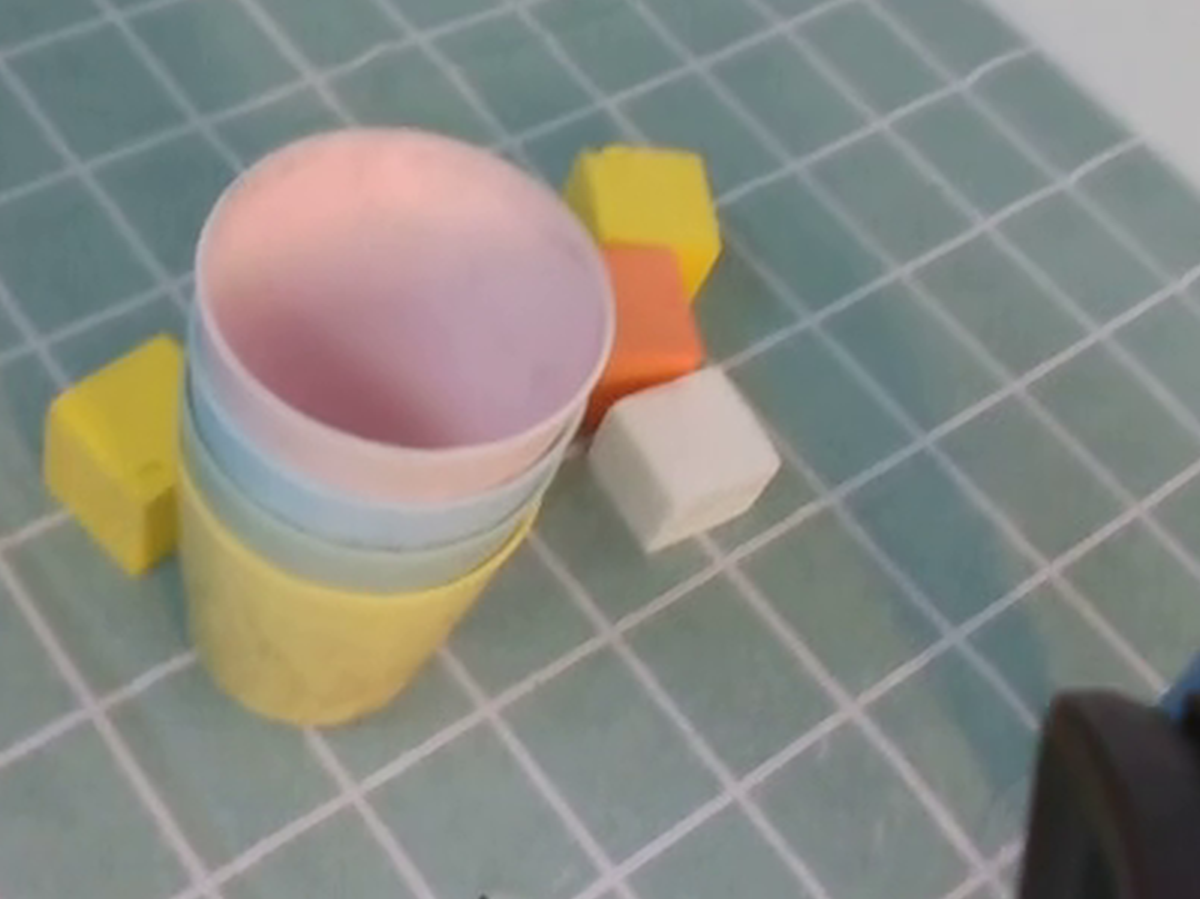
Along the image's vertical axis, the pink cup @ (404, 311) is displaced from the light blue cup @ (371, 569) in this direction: up.
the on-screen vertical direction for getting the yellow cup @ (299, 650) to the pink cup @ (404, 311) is up
